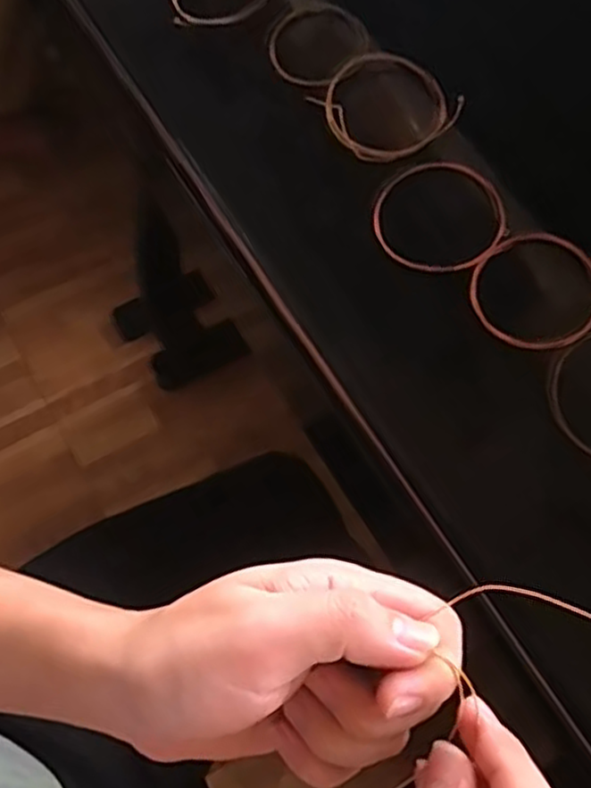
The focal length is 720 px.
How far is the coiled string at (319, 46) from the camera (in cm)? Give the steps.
Edges: (280, 78), (352, 13)
Actual span: about 6.4 cm
Span in pixels = sqrt((352 - 280)^2 + (78 - 13)^2) = 97 px
Depth = focal length * actual span / span in pixels = 720 * 6.4 / 97 = 47.5 cm
